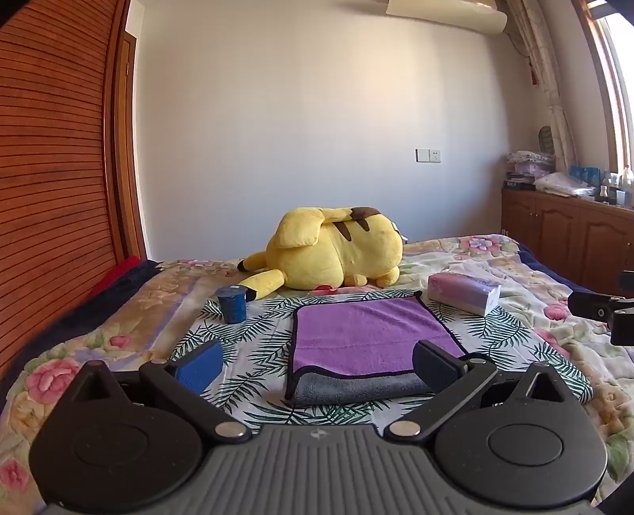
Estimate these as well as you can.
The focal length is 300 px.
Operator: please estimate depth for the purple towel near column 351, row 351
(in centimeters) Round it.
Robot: about 46 centimeters
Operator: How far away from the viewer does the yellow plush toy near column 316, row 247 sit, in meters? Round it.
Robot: about 0.75 meters
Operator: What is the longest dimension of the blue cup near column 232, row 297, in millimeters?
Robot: about 78 millimeters
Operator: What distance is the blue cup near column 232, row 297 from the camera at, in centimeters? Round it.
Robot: about 56 centimeters
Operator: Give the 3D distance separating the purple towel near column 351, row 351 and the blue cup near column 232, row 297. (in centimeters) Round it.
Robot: about 25 centimeters
